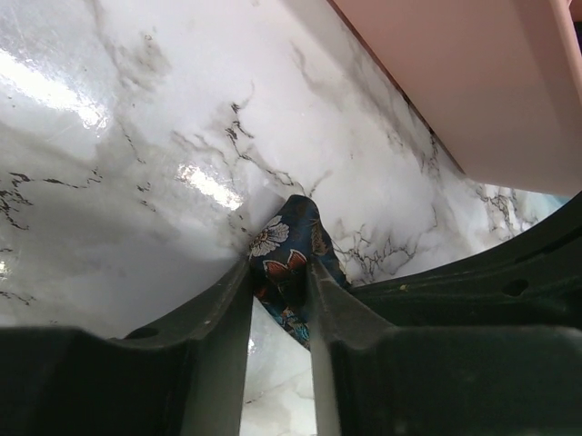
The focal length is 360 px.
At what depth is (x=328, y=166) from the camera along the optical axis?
0.17m

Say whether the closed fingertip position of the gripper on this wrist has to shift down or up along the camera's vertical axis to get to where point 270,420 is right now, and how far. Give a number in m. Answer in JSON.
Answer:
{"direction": "down", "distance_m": 0.082}

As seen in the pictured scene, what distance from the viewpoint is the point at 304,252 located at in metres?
0.14

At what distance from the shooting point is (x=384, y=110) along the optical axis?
0.19 metres

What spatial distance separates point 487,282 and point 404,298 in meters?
0.03

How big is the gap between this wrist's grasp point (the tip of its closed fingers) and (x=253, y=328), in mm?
35

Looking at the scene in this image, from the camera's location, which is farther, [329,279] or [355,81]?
[355,81]

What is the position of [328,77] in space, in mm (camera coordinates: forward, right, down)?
(163, 16, -66)

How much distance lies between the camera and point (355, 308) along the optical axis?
0.299ft

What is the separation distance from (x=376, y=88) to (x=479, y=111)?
0.05 meters

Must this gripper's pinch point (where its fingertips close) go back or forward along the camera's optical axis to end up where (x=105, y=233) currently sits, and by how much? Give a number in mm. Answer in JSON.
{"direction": "back", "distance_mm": 29}

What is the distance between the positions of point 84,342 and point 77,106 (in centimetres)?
9.8

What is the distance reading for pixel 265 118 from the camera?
148mm

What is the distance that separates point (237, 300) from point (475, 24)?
124 millimetres

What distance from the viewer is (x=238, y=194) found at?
0.482ft

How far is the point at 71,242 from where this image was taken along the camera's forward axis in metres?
0.12

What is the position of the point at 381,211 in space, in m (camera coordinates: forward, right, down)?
(0.201, 0.050, -0.006)

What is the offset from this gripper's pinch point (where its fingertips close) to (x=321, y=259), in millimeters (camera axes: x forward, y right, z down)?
(2, 18, -3)

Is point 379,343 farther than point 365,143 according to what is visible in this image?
No

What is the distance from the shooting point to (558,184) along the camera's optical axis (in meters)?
0.19

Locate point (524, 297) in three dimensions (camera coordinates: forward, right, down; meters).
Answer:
(0.127, 0.083, 0.027)

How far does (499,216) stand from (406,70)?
0.584ft

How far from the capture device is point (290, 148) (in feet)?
0.52

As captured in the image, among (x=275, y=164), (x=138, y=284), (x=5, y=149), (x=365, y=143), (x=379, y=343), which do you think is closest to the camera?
(x=379, y=343)

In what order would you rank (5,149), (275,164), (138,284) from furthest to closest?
(275,164) → (138,284) → (5,149)

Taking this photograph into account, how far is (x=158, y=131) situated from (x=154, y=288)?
0.06 metres

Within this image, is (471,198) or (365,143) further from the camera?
(471,198)
